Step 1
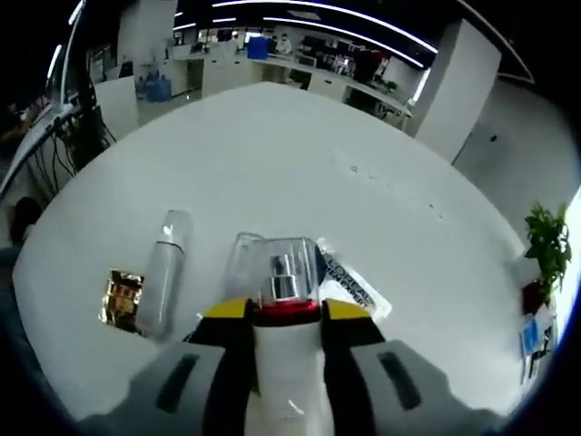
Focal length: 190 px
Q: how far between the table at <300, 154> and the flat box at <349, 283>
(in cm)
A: 23.9 cm
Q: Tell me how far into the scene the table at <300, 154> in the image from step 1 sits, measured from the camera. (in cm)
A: 33.4 cm
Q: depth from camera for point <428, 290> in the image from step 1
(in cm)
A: 20.0 cm
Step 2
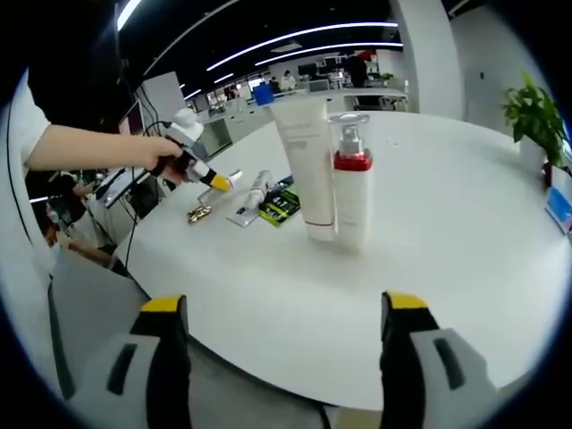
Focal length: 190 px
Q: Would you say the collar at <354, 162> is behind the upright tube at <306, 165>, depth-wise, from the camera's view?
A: nope
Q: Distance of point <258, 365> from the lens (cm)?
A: 14.7 cm
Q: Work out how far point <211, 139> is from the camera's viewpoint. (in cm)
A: 347.5 cm
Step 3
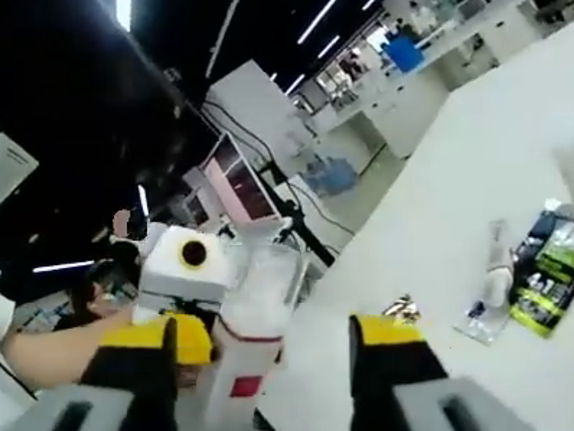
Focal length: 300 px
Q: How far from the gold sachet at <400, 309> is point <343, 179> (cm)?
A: 345.4 cm
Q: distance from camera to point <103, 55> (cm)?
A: 212.4 cm
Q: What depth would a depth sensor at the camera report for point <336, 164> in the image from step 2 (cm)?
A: 17.2 cm
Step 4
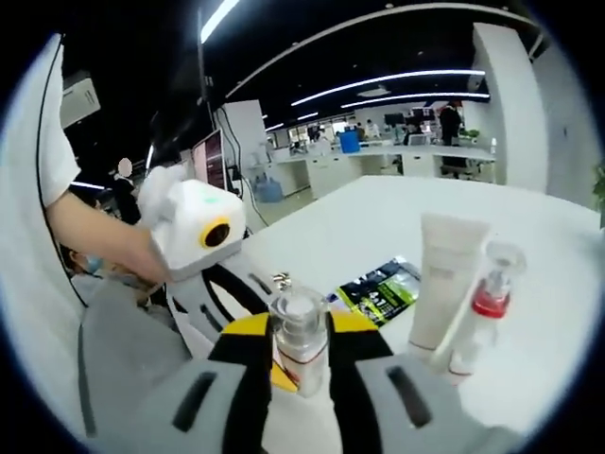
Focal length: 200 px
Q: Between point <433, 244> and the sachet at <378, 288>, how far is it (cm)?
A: 20.6 cm
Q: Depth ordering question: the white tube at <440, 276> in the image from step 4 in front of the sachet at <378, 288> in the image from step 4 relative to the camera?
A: yep
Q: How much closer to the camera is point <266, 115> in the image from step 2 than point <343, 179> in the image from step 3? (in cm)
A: 121.0 cm
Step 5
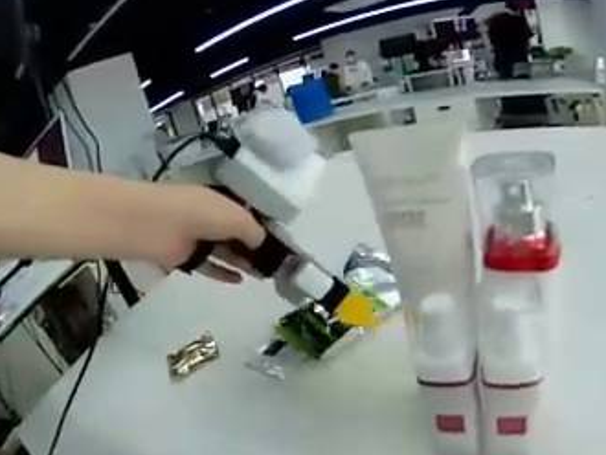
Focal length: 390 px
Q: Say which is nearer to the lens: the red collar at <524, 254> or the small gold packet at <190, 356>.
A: the red collar
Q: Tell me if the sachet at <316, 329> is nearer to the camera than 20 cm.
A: nope
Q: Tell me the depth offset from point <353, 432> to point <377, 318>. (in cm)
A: 10.4 cm
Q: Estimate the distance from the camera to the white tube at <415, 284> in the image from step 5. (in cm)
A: 20.1 cm
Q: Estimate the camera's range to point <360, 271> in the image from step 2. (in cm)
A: 21.0 cm
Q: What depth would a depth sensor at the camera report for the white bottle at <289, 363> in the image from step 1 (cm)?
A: 12.7 cm
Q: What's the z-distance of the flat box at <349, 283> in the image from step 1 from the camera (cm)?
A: 18.8 cm
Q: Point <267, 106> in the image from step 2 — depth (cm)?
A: 243.9 cm
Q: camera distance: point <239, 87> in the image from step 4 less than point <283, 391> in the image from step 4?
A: nope
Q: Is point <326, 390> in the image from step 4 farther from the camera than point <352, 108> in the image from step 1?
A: nope
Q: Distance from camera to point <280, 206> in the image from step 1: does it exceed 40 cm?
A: nope
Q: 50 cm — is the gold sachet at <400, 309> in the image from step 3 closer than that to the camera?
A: yep
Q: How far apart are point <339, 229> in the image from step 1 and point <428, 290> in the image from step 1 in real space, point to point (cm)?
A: 16.1 cm
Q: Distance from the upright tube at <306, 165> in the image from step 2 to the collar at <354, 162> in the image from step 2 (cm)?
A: 5.5 cm
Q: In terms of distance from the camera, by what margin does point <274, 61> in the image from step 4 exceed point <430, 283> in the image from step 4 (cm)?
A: 244.2 cm
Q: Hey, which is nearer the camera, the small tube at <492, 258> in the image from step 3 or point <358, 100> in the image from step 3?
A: the small tube at <492, 258> in the image from step 3
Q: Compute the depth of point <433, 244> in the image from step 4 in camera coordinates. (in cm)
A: 13.2 cm
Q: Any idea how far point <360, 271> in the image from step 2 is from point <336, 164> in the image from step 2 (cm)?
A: 13.1 cm
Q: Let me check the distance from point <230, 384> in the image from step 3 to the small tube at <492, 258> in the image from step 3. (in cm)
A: 30.1 cm
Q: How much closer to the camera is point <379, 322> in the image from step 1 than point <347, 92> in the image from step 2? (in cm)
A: 191.1 cm
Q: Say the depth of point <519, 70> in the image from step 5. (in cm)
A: 299.8 cm
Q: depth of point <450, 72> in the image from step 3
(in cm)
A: 254.2 cm
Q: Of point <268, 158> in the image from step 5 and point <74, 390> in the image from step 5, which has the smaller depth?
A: point <268, 158> in the image from step 5
